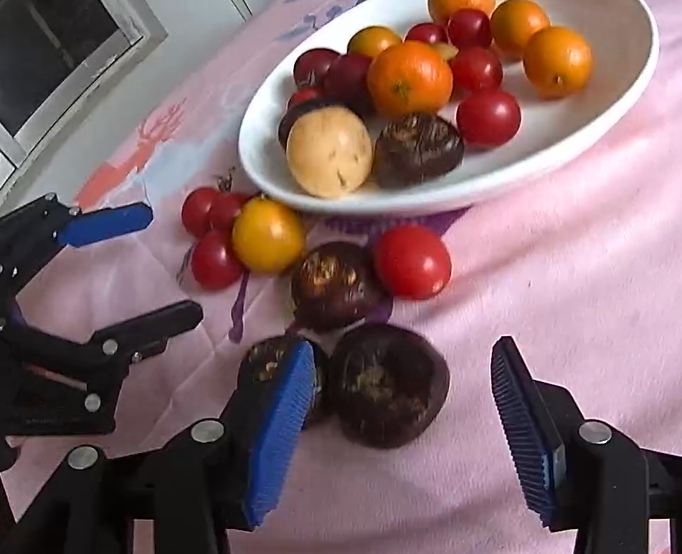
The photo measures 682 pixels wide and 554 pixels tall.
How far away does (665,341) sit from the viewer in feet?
0.393

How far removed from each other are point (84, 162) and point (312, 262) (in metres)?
1.216

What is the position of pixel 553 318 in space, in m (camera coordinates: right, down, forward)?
(0.077, 0.016, 0.147)

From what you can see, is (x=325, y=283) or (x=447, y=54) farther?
(x=447, y=54)

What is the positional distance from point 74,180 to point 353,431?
1.265 metres

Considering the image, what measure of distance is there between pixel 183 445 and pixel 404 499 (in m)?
0.088

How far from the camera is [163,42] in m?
1.188

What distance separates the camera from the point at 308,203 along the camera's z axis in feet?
0.615

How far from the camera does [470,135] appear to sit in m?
0.190

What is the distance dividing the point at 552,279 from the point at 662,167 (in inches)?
3.07

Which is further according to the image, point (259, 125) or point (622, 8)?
point (259, 125)

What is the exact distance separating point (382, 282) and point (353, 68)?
0.444ft

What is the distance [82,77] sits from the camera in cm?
110.8

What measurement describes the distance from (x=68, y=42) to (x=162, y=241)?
1260 mm

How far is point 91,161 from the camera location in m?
1.118

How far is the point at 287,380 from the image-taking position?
0.105 m

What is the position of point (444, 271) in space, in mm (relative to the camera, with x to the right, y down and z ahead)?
(39, -2, 165)

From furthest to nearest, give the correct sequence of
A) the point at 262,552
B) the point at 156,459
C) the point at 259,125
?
the point at 259,125
the point at 262,552
the point at 156,459

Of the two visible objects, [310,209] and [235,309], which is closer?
[310,209]

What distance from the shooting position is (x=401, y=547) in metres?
0.125

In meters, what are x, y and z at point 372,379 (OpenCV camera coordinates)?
(0.010, 0.035, 0.147)

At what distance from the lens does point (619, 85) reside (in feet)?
0.517

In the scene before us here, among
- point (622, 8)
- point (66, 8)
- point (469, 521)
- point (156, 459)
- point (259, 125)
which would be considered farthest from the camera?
point (66, 8)
